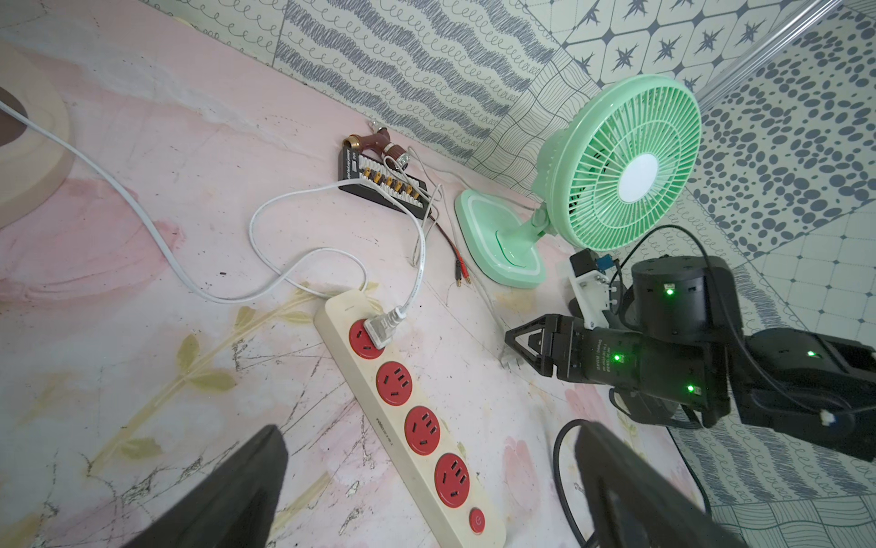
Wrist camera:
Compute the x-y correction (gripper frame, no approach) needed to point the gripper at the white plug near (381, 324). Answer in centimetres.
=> left by 4.5 cm, then down by 7.9 cm
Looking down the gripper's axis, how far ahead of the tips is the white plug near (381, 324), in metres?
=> 0.160 m
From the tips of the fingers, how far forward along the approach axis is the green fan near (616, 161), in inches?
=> 13.3 in
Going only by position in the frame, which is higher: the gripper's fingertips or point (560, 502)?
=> the gripper's fingertips
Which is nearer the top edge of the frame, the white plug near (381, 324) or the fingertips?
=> the white plug near (381, 324)
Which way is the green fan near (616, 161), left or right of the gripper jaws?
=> right
